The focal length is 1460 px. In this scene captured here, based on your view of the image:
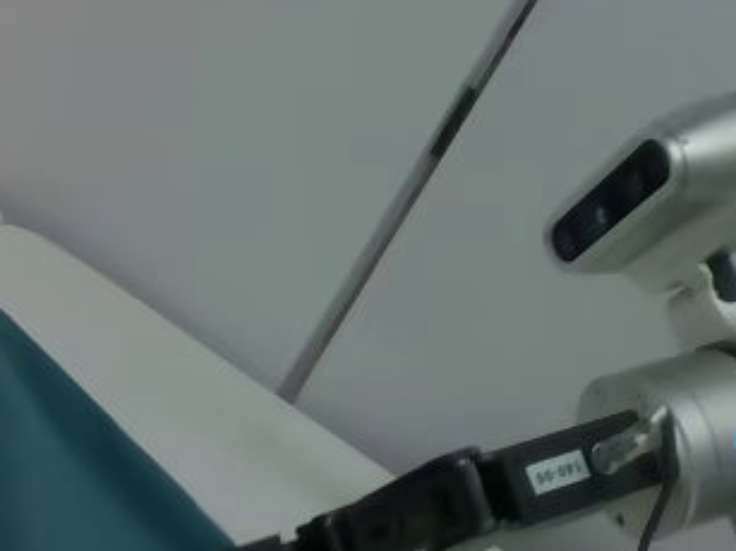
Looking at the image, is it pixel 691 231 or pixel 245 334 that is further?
pixel 245 334

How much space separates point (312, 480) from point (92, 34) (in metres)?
0.300

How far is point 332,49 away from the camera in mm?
805

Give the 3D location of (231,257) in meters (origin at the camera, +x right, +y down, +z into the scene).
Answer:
(-0.078, -0.010, 0.832)

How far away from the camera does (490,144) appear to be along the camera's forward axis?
0.787 meters

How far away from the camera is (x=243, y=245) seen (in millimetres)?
829

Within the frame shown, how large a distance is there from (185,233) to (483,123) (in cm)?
18.4

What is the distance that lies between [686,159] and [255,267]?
38.7 centimetres

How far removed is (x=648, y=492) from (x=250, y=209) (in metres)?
0.399

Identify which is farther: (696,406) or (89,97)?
(89,97)

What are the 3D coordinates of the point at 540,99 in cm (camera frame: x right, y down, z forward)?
(9.1, -9.3, 77.7)

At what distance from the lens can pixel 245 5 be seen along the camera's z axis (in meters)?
0.816

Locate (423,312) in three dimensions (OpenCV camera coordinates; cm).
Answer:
(3.0, 2.1, 80.6)

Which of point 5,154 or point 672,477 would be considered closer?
point 672,477

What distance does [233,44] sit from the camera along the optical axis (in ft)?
2.691

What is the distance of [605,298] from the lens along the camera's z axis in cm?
77.7

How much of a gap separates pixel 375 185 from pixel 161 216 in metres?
0.129

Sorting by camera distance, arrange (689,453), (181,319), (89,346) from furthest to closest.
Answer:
(181,319)
(89,346)
(689,453)

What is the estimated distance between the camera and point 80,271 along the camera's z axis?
825 mm

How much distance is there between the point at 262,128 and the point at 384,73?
7.7 centimetres

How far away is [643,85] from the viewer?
29.97 inches

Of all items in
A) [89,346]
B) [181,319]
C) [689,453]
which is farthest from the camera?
[181,319]

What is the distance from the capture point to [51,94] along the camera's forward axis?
0.852 m
